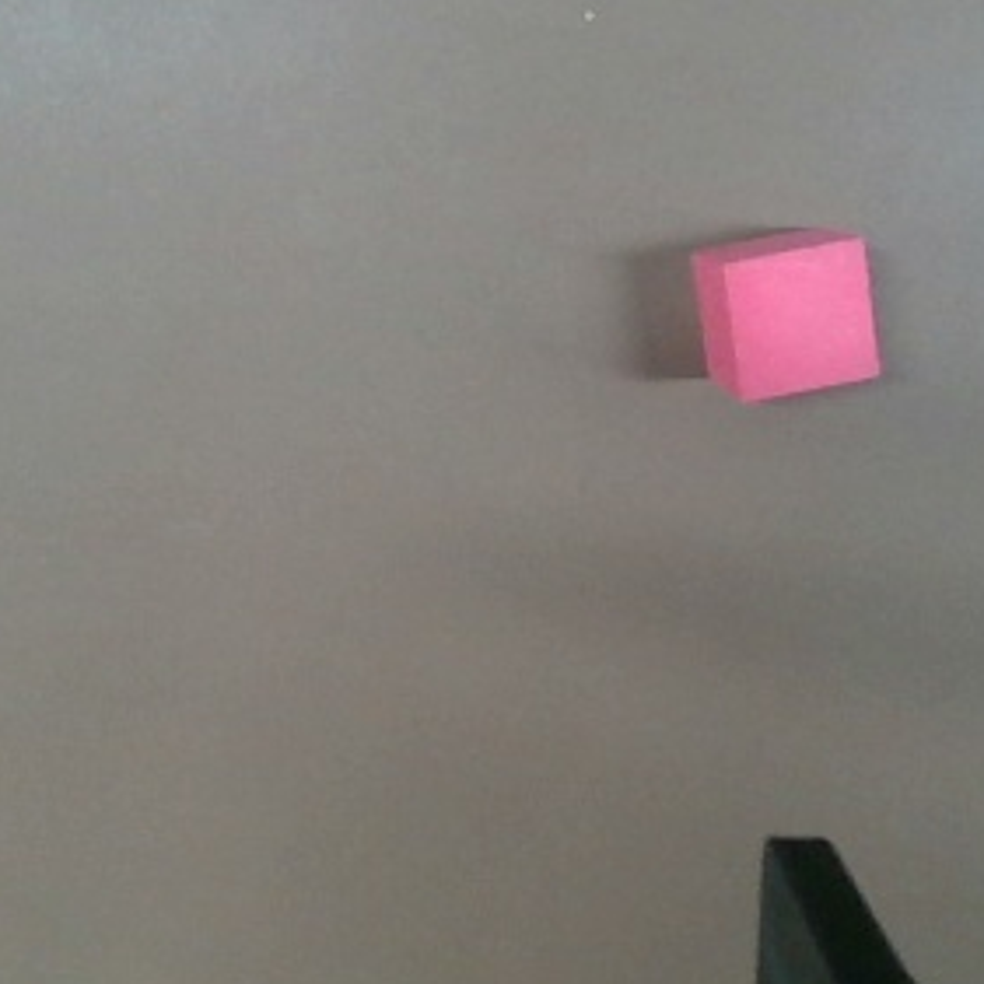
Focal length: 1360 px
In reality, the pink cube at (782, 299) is 69 millimeters wide.
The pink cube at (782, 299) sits 560 millimeters from the camera.
